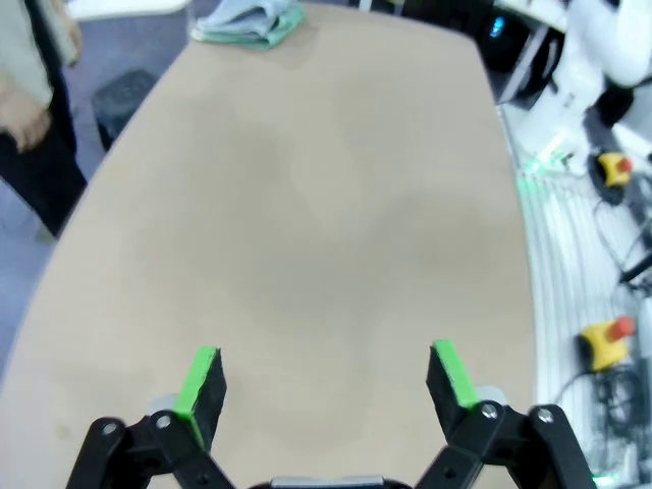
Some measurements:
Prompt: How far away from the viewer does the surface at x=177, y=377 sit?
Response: Looks like 32.4cm.

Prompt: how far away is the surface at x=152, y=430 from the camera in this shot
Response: The depth is 8.7cm.

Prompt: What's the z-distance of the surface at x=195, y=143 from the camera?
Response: That's 47.2cm.

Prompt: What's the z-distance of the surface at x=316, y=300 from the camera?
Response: The camera is 38.4cm from the surface at x=316, y=300.

